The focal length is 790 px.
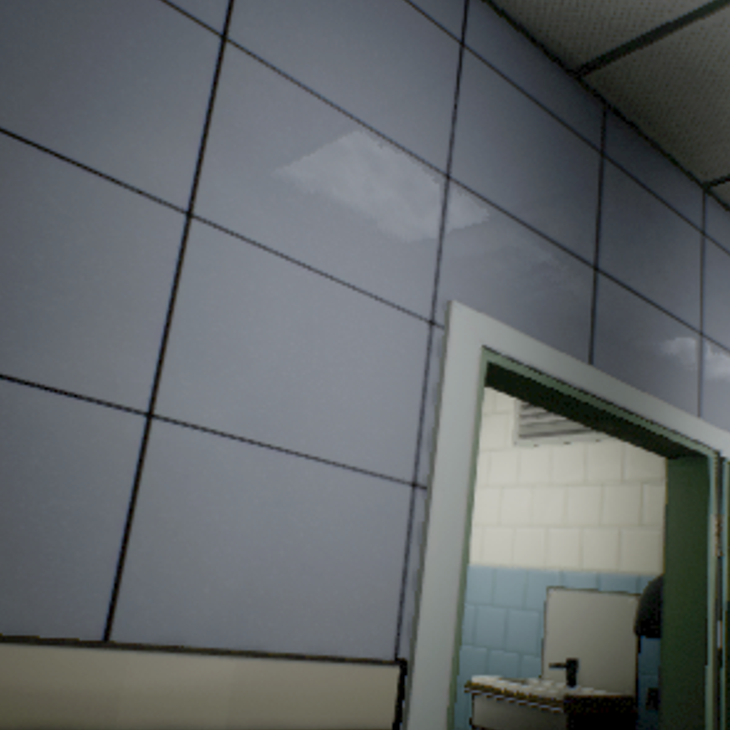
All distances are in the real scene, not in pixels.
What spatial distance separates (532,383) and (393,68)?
1100mm

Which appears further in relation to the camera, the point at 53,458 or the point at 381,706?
the point at 381,706

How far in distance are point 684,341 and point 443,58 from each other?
1629 millimetres

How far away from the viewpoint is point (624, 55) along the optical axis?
114 inches

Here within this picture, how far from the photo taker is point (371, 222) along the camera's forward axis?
2271 mm

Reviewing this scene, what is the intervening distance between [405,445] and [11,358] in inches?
42.2

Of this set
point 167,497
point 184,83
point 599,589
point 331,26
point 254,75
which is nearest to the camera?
point 167,497

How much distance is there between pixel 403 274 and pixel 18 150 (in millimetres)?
1072

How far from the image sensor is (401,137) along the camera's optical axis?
2400 millimetres

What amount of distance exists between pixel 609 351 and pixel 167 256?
71.0 inches

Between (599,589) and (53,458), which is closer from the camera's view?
(53,458)

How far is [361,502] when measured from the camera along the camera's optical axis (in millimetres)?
2102

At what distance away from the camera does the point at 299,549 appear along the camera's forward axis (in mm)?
1953

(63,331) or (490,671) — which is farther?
(490,671)

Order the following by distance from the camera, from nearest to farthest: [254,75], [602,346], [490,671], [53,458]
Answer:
[53,458]
[254,75]
[602,346]
[490,671]

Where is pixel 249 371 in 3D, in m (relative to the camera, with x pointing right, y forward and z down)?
(-0.28, 1.94, 0.02)

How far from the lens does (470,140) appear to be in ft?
8.58

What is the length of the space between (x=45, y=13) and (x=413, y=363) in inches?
48.8

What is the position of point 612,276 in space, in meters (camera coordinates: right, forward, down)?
(0.96, 3.07, -0.33)

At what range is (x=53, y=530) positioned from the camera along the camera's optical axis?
1.58 m

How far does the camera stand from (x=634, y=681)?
399cm

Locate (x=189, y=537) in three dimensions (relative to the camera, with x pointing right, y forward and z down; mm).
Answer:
(-390, 1770, 389)

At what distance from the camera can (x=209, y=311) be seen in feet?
6.19
